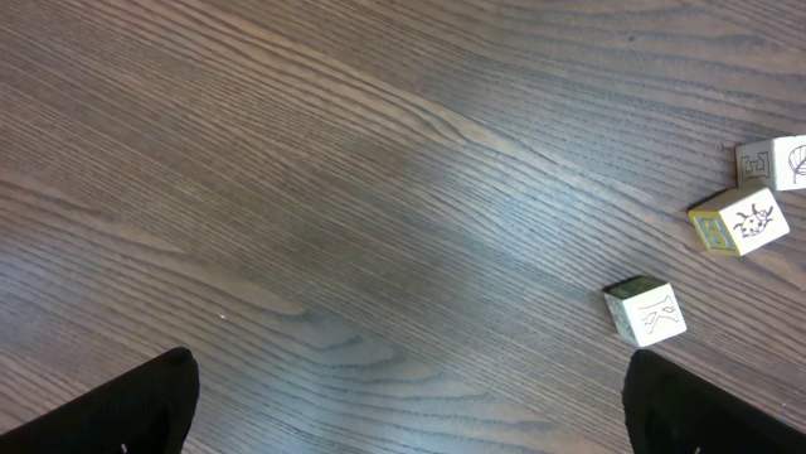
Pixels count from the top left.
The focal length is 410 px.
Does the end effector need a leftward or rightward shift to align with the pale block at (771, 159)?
Right

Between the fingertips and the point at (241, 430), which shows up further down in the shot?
The point at (241, 430)

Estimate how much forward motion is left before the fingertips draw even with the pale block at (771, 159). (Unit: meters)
0.158 meters

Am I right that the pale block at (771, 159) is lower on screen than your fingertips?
No

